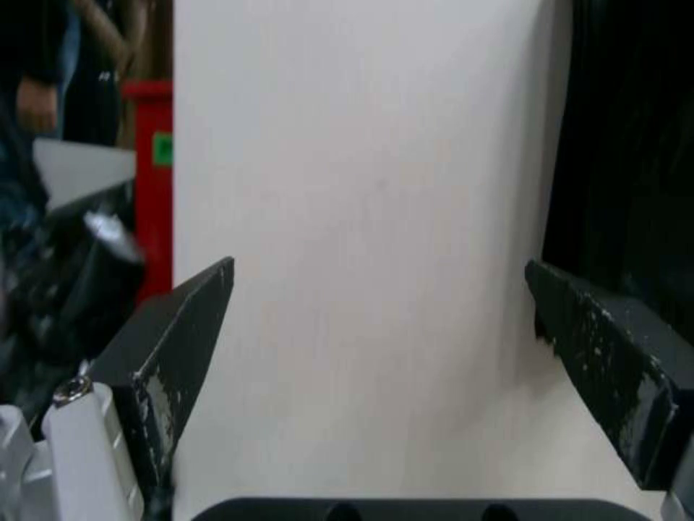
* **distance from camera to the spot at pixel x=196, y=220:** 0.47 meters
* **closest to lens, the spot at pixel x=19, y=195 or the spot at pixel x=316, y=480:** the spot at pixel x=316, y=480
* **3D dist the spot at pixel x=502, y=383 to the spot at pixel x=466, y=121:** 0.24 meters
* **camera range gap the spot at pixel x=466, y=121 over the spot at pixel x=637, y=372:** 0.32 meters
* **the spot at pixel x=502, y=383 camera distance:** 0.43 meters
